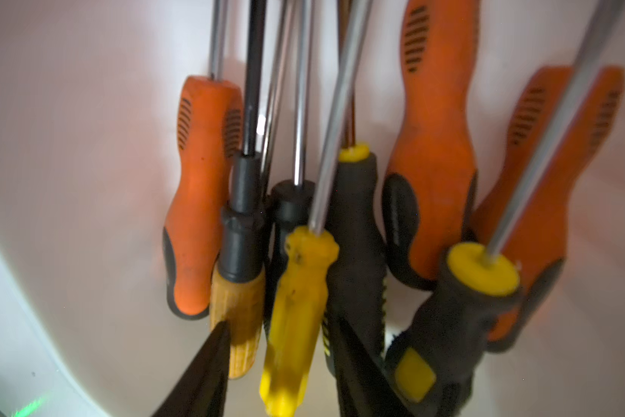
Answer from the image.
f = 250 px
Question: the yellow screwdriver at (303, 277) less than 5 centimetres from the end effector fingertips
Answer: Yes.

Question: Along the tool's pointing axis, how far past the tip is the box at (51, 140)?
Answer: 0.006 metres.

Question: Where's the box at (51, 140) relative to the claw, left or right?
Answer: Left.

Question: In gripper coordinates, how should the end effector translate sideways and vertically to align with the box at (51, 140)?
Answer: Left 0.067 metres, up 0.068 metres.

